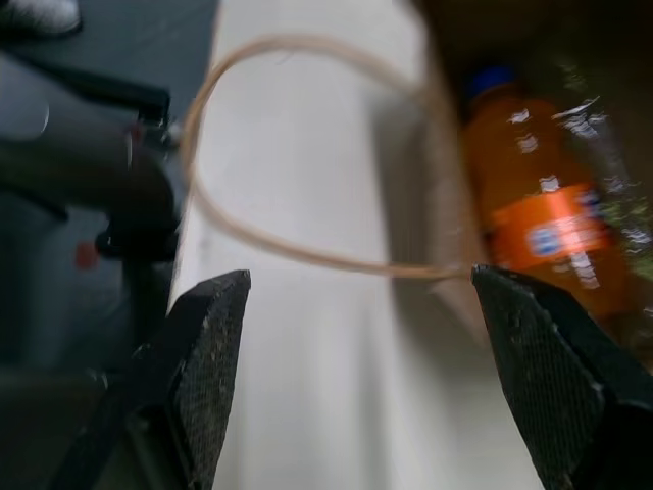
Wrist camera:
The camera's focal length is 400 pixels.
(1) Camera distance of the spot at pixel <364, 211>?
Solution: 23.4cm
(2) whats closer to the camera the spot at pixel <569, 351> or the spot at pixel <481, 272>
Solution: the spot at pixel <569, 351>
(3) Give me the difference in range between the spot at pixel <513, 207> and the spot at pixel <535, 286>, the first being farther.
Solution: 12.9cm
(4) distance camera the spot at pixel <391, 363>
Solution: 21.0cm
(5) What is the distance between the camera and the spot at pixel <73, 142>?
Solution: 35.3cm
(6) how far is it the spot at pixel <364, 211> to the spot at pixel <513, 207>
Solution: 7.9cm
